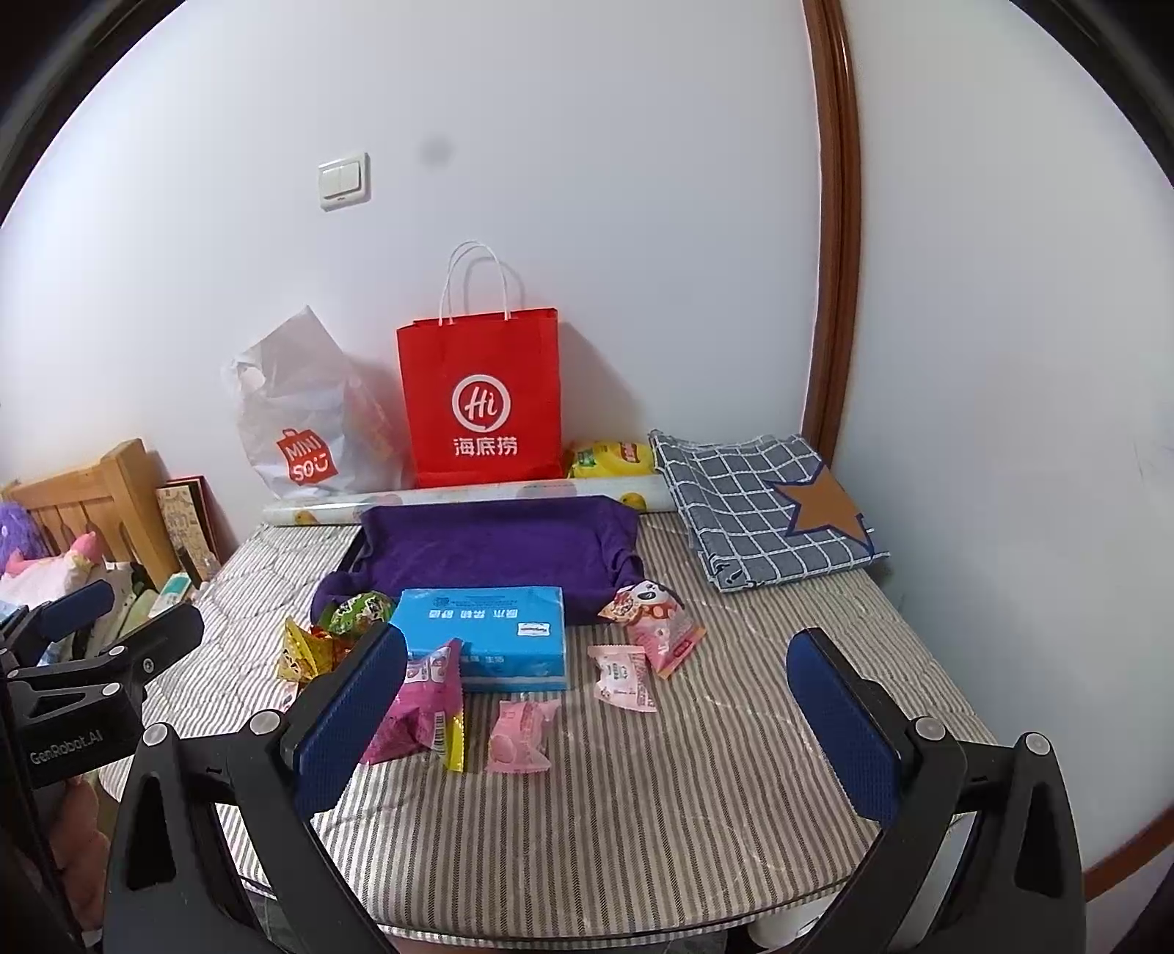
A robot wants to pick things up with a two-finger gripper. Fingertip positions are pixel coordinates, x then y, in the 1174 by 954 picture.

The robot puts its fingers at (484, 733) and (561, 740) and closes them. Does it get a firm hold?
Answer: Yes

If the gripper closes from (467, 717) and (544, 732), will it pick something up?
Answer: No

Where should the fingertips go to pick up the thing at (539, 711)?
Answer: [[485, 733], [560, 743]]

